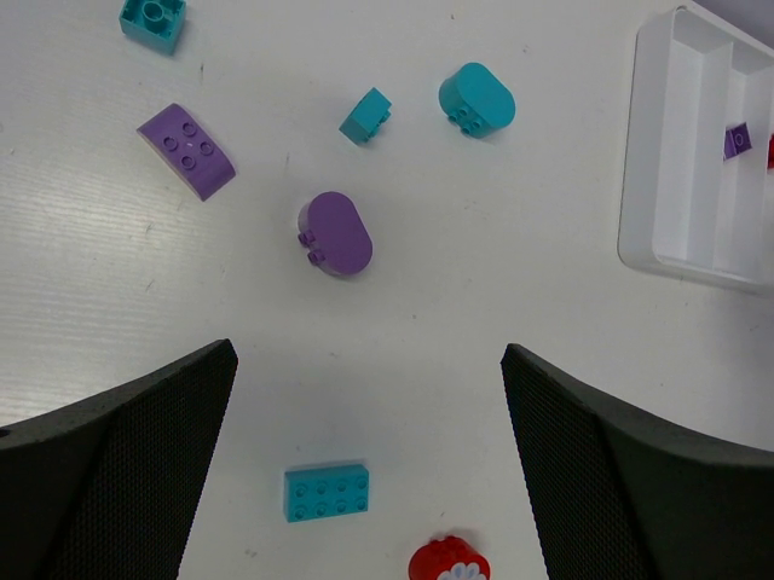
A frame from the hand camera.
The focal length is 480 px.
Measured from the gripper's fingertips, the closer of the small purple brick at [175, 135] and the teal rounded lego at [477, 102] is the small purple brick.
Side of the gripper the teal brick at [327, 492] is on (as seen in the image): left
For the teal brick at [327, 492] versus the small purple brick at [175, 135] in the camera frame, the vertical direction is down.
